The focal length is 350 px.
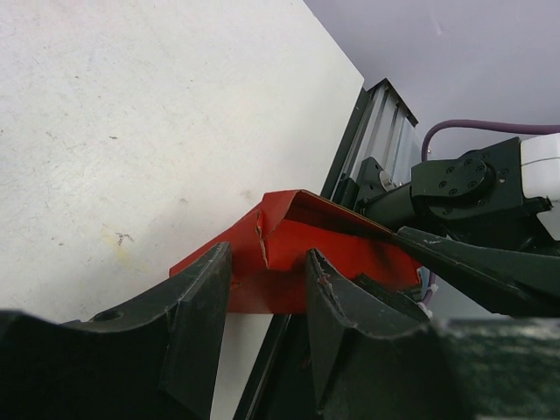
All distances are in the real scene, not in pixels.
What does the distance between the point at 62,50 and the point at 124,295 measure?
0.146m

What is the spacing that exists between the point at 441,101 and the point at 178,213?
0.491 m

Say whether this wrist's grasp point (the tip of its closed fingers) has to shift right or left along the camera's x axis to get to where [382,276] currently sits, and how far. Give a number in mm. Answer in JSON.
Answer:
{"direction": "right", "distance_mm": 63}

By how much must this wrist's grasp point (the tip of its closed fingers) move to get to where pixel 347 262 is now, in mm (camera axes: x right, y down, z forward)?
(40, 7, 22)

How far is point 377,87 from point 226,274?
19.35 inches

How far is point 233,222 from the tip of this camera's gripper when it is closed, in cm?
9.1

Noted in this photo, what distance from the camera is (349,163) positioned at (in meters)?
0.379

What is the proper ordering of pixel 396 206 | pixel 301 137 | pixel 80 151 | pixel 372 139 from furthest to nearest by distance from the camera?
pixel 372 139
pixel 301 137
pixel 396 206
pixel 80 151

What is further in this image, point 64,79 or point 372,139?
point 372,139

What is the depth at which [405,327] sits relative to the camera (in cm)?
6.5

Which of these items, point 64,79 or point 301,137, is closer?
point 64,79

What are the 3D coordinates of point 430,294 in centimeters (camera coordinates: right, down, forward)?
(16.7, 8.8, 37.5)

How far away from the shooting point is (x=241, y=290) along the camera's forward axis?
0.156 m

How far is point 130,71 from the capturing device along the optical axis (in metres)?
0.224

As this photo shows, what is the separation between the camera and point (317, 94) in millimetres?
382

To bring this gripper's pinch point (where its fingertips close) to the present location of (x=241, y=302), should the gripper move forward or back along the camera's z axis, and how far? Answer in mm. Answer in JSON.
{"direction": "forward", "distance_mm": 24}

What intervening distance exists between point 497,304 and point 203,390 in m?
0.112

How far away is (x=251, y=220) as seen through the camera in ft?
0.491

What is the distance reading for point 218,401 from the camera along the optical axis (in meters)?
0.185

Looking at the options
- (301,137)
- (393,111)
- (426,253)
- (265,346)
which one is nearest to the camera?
(426,253)

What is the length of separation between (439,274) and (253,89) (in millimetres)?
225

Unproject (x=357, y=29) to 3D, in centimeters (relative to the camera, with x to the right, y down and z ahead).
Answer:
(11.9, -27.6, 51.0)

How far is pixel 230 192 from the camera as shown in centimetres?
24.4

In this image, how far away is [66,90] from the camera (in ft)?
0.623

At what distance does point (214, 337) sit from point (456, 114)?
56.4 cm

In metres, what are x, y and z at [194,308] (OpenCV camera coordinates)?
(-0.022, 0.024, 0.089)

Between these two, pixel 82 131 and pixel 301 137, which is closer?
pixel 82 131
